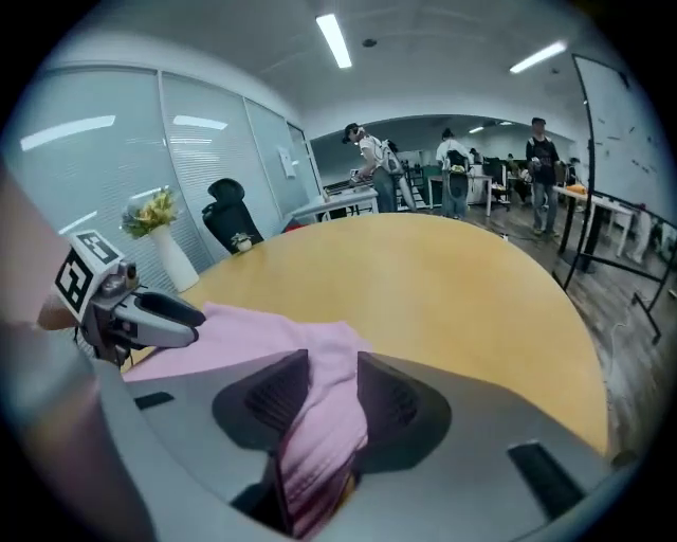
Where in the image can you see any fabric?
x=329, y=414
